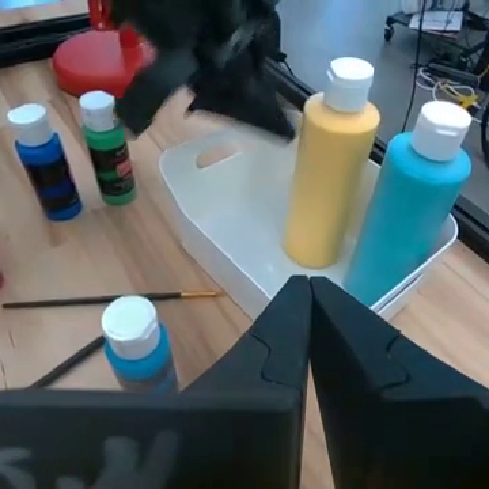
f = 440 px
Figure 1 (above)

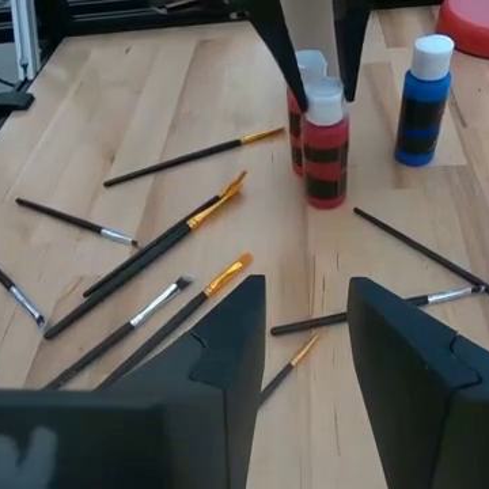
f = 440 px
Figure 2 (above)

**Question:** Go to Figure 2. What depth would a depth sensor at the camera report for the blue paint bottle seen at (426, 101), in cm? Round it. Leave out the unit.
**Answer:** 33

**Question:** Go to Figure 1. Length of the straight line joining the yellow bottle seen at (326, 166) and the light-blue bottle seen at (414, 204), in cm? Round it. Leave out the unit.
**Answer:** 6

